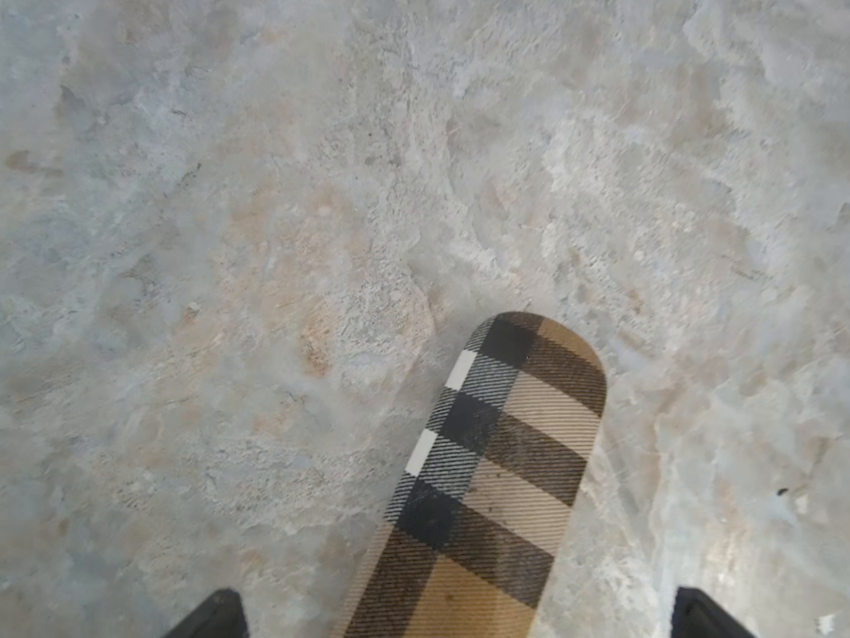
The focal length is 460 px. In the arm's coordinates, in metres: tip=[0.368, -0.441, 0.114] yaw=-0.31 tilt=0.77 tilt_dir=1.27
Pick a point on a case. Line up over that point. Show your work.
Case: at (490, 496)
Spot straight below the gripper: (464, 565)
Error right in the picture ≈ 0.009 m
Error up in the picture ≈ 0.021 m
Picture right, in the arm's axes = (cos(yaw), sin(yaw)) = (cos(-0.31), sin(-0.31)) = (0.952, -0.305)
Picture up, in the arm's axes = (-sin(yaw), cos(yaw)) = (0.305, 0.952)
Move = error right × picture right + error up × picture up = 0.009 × (0.952, -0.305) + 0.021 × (0.305, 0.952) = (0.015, 0.017) m
Goal = tip + move = (0.368, -0.441) + (0.015, 0.017) = (0.383, -0.424) m
Length of the move = √(0.015² + 0.017²) = 0.023 m
Lined up already (within 0.02 m)? 0.023 ≥ 0.02, so no
